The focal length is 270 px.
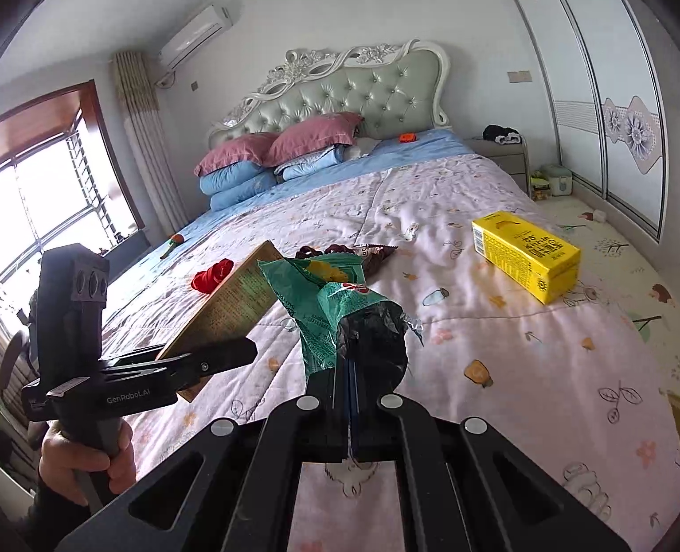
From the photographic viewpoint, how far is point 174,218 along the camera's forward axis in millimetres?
2071

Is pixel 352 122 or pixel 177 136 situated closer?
pixel 352 122

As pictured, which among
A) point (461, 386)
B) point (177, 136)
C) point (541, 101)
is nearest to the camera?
point (461, 386)

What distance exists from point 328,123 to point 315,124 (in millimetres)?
87

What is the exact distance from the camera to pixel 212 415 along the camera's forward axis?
0.197 metres

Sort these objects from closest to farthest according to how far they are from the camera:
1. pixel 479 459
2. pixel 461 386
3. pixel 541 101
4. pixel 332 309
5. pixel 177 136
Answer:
1. pixel 479 459
2. pixel 332 309
3. pixel 461 386
4. pixel 541 101
5. pixel 177 136

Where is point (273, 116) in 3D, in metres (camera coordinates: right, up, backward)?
(-0.539, 1.291, -1.884)

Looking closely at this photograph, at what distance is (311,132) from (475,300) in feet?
5.145

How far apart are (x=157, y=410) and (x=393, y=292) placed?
0.947 ft

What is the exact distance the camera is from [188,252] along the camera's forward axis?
2.780ft

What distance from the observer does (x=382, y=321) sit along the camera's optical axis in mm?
111

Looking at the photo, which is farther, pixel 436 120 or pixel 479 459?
pixel 436 120

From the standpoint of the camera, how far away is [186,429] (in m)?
0.189

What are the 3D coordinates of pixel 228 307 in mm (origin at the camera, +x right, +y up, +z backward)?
(-75, -21, -172)

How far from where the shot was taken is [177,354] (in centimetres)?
15.0

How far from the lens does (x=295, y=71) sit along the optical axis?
5.403 ft

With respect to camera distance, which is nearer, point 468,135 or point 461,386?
point 461,386

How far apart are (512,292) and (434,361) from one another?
0.350 ft

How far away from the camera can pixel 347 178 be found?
40.36 inches

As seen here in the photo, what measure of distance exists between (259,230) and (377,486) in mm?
681

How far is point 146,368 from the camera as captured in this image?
118 millimetres

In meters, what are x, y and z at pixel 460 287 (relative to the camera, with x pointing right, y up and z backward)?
(0.114, -0.011, -0.241)

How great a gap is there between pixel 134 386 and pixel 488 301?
260 millimetres
